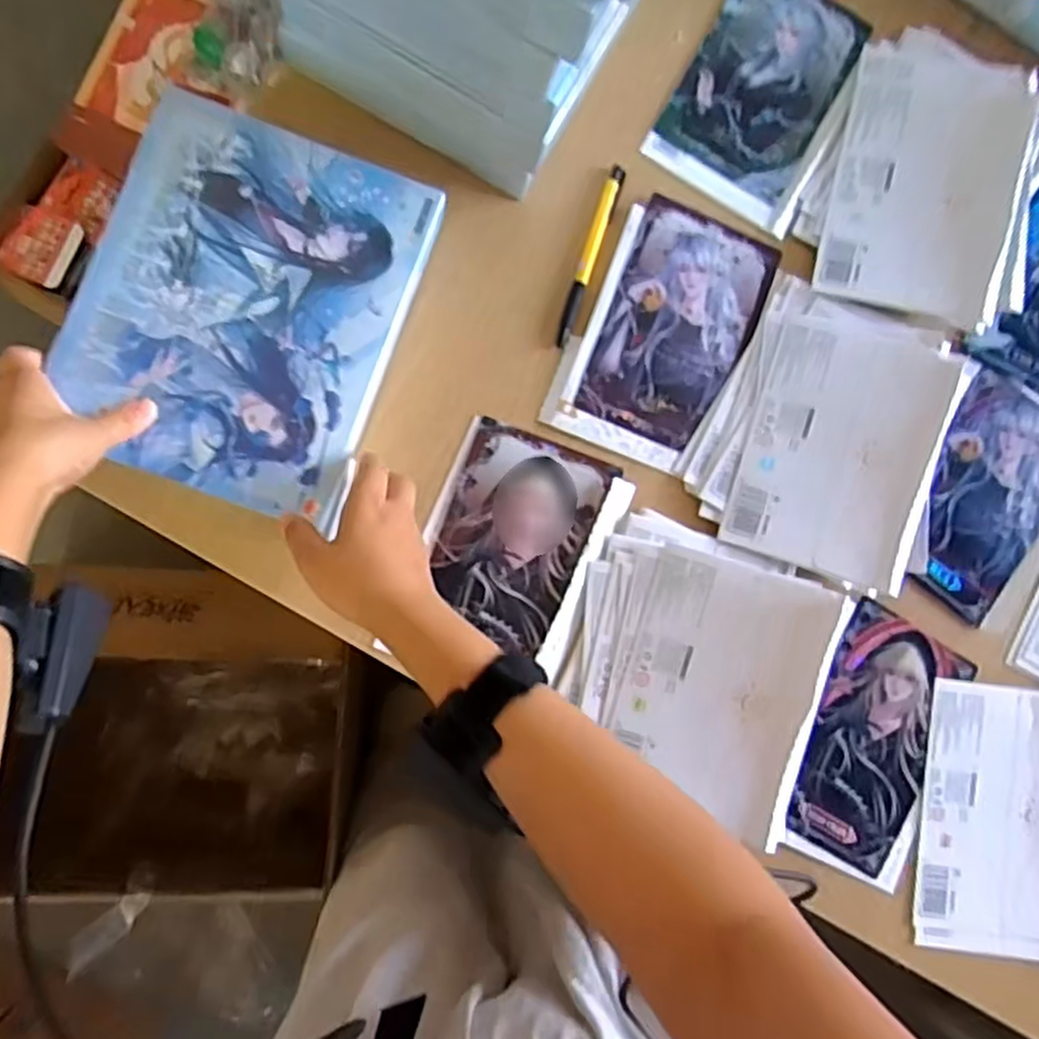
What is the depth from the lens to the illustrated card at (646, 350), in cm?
55.1
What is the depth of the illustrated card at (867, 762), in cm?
54.3
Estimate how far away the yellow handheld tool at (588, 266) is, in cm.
54.7
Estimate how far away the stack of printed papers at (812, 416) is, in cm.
53.4
